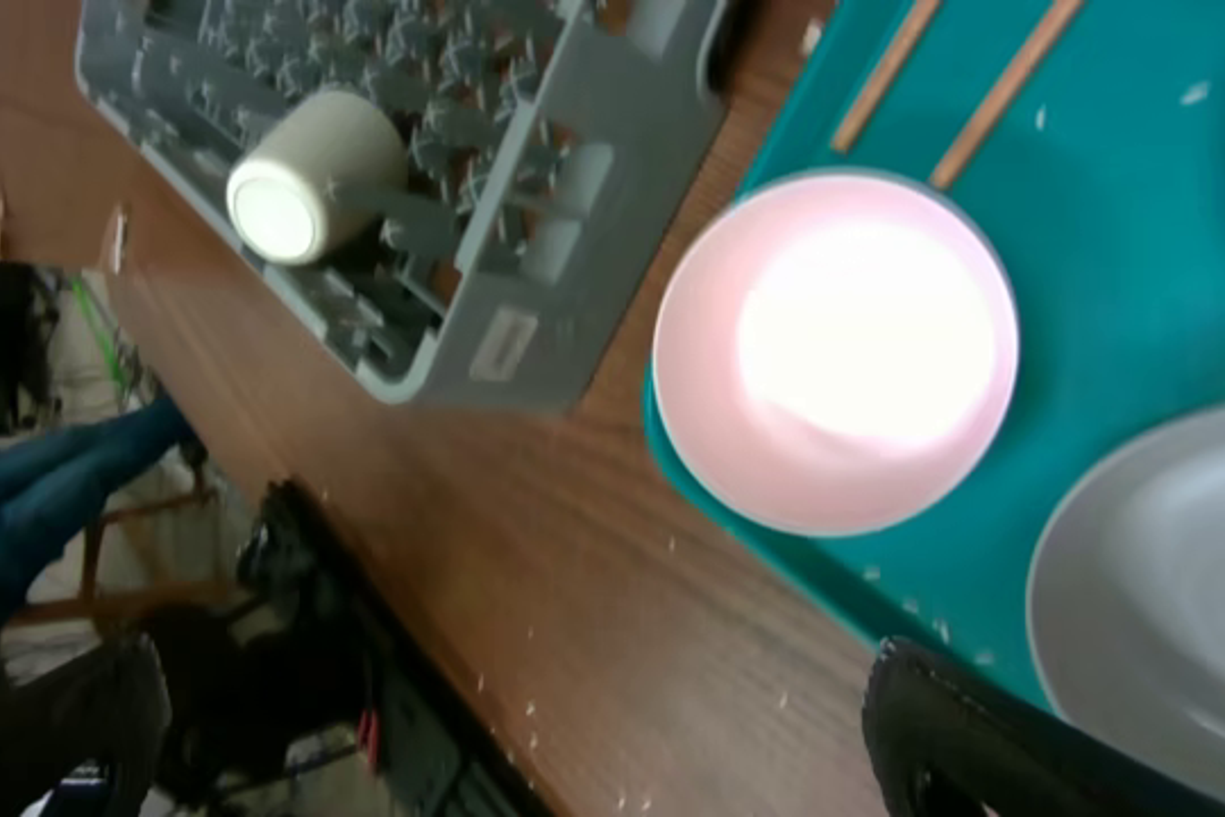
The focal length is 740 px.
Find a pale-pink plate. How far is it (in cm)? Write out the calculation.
Pixel: (838, 330)
Edges: (654, 352), (1017, 352)
Span in pixels = 1017 - 654 = 363 px
Actual span ≈ 11.8 cm
Distance = focal length × actual span / span in pixels = 740 × 11.8 / 363 = 24.1 cm
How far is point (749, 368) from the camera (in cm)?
28.8
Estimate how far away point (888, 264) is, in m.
0.245
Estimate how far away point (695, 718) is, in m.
0.330
